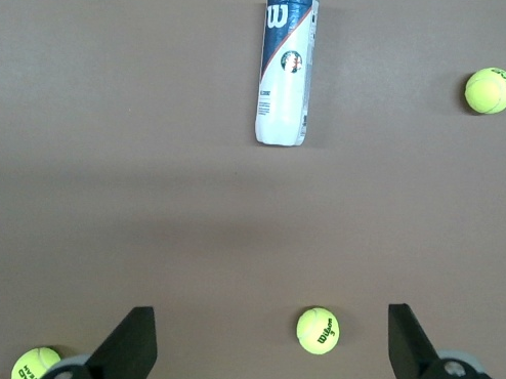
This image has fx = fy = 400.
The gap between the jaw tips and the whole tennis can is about 43 centimetres.
